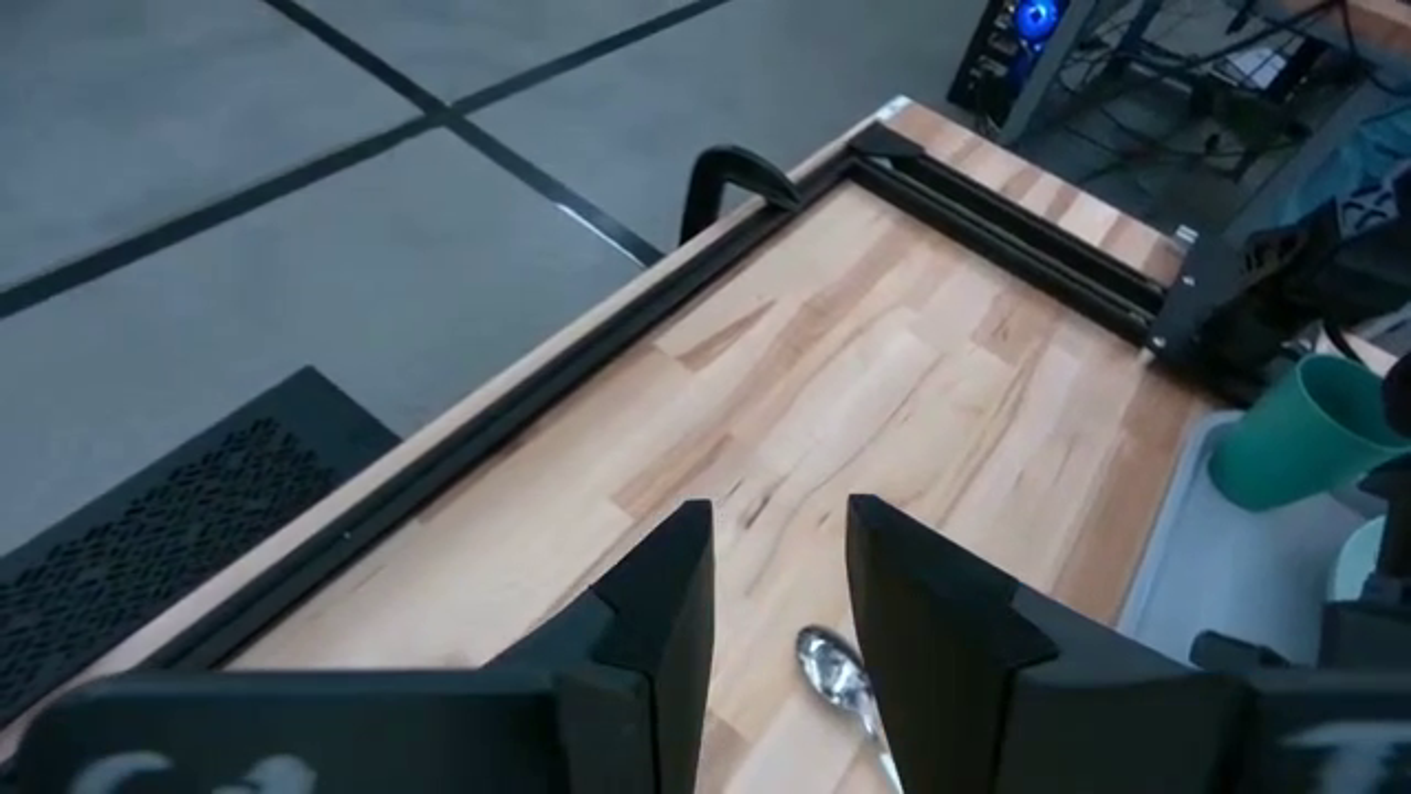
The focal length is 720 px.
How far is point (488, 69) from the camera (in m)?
2.266
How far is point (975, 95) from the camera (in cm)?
254.2
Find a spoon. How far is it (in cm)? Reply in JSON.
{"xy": [830, 662], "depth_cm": 39.8}
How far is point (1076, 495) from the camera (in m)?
0.505
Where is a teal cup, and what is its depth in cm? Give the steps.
Position in the image: (1310, 437)
Endpoints: (1274, 386), (1327, 488)
Apparent size = sqrt((1327 - 1274)^2 + (488 - 386)^2) = 115 px
Actual size: about 7.5 cm
Distance from the camera = focal length * actual size / apparent size = 720 * 7.5 / 115 = 47.0 cm
